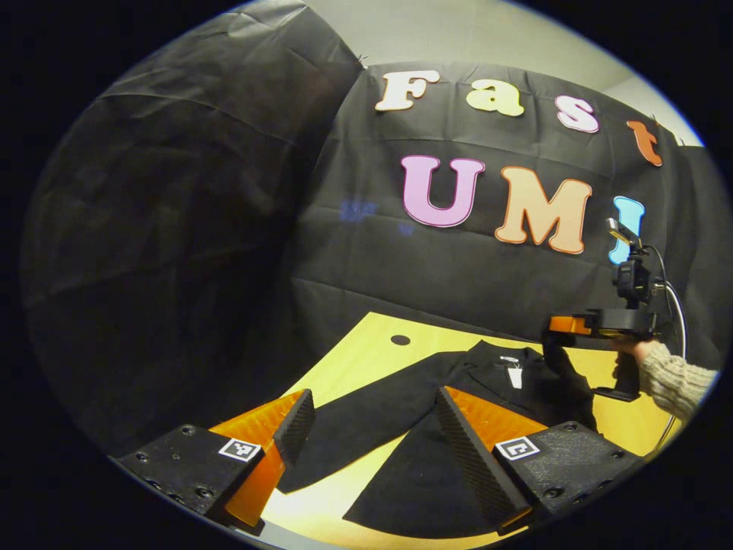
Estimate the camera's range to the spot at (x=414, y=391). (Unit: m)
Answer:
The spot at (x=414, y=391) sits about 0.393 m away.
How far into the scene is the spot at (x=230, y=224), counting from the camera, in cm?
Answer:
Looks like 56.4 cm.
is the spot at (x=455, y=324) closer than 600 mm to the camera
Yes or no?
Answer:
No.
